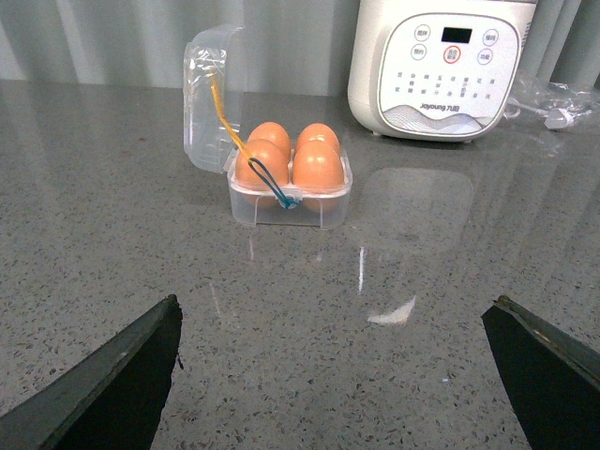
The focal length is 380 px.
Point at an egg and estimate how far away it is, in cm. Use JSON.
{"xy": [272, 131], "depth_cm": 32.0}
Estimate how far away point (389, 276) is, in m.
0.258
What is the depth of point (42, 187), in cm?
34.1
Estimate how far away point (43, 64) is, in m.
0.691
